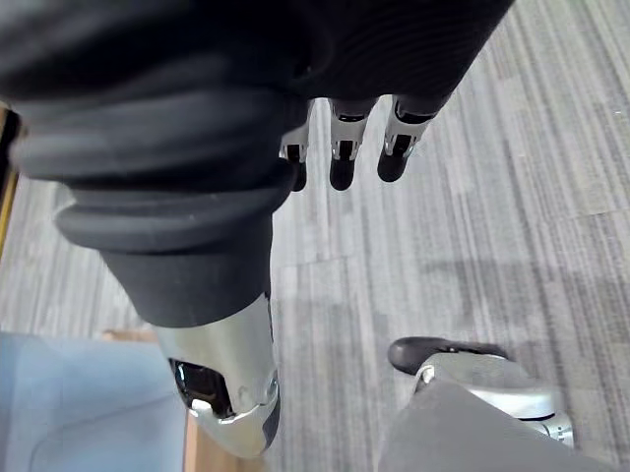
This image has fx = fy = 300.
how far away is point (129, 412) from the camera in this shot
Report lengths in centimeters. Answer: 43.8 cm, roughly.
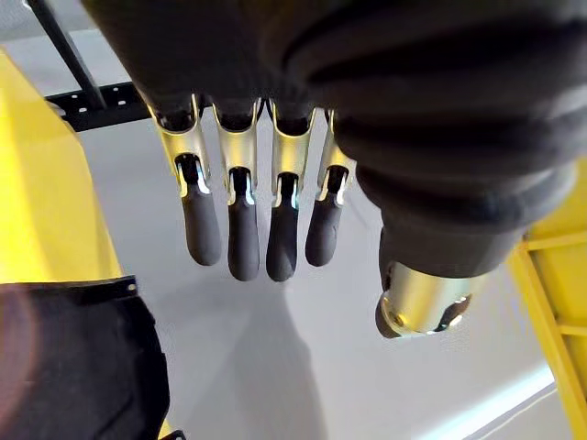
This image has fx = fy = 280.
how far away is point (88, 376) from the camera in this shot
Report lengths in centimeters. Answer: 15.6 cm, roughly.
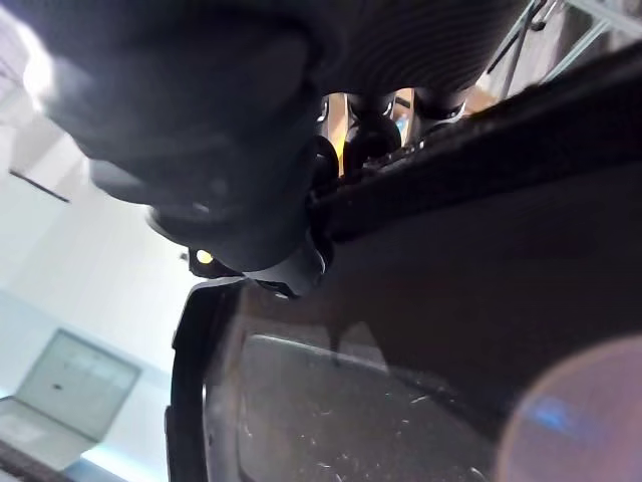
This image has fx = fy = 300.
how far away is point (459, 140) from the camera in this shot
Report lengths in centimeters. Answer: 7.8 cm, roughly.
